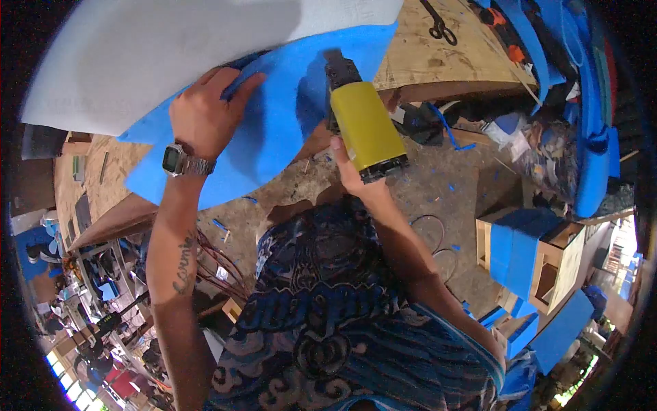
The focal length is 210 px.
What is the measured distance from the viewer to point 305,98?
30.0 cm

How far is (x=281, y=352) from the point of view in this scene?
0.620 ft

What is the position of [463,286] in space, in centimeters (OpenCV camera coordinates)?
(113.3, 71.0, 145.1)

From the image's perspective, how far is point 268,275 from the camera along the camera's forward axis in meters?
0.30

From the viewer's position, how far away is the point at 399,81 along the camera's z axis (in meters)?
0.37

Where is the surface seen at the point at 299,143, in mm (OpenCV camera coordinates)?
(-57, -106, 352)

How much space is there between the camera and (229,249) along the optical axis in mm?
1286

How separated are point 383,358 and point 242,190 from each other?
0.34 m

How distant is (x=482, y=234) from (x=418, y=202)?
0.61 m

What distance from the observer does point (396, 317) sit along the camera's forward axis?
0.23m

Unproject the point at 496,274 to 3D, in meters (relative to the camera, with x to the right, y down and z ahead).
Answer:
(1.226, 0.524, 1.144)

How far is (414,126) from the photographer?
1198mm

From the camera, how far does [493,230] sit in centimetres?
112.7

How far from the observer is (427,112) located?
1149 mm
